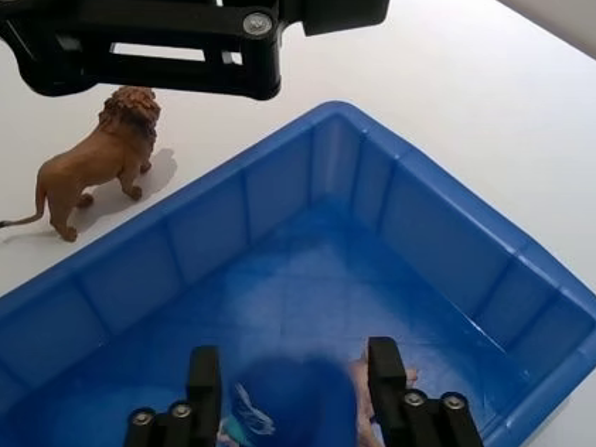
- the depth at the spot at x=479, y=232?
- 10.4 inches
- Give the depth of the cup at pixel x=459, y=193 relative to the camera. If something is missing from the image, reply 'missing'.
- missing
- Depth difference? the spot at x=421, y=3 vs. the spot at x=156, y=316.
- 6.9 inches
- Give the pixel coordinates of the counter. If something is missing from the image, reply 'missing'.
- x=507, y=96
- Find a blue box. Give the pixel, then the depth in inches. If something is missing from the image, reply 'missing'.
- x=183, y=235, 10.9 inches
